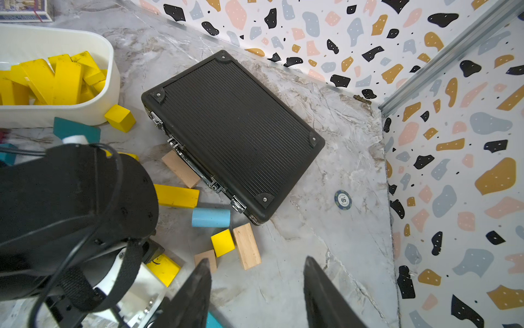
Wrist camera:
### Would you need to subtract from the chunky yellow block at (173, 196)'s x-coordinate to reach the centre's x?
No

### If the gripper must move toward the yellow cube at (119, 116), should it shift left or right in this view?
Left

